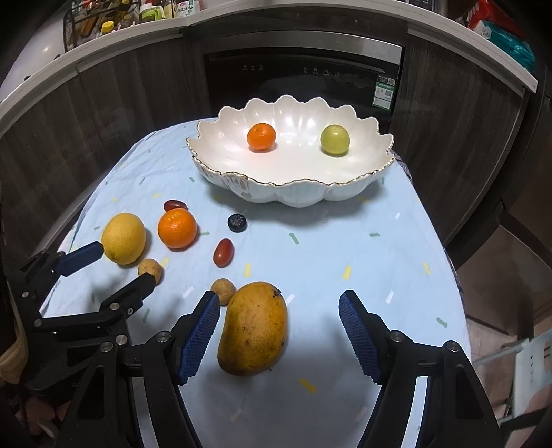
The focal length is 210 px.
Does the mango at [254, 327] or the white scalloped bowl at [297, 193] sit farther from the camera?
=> white scalloped bowl
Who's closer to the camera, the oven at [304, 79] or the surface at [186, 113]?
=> oven at [304, 79]
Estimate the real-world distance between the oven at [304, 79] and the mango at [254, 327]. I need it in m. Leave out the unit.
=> 0.565
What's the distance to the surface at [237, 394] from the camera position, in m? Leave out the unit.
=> 0.129
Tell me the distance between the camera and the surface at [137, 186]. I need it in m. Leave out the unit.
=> 0.291
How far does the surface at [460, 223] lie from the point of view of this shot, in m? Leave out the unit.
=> 0.473
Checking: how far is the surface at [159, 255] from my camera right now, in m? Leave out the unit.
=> 0.212
